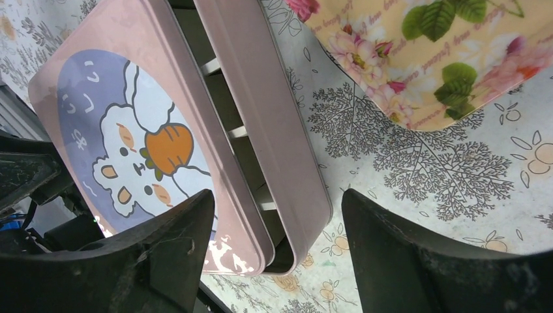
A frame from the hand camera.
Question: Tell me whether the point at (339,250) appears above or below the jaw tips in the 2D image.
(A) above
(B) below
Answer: (B) below

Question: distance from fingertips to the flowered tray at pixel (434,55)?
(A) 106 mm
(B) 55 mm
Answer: (A) 106 mm

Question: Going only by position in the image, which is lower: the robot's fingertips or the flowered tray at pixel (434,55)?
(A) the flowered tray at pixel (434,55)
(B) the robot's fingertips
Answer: (B) the robot's fingertips

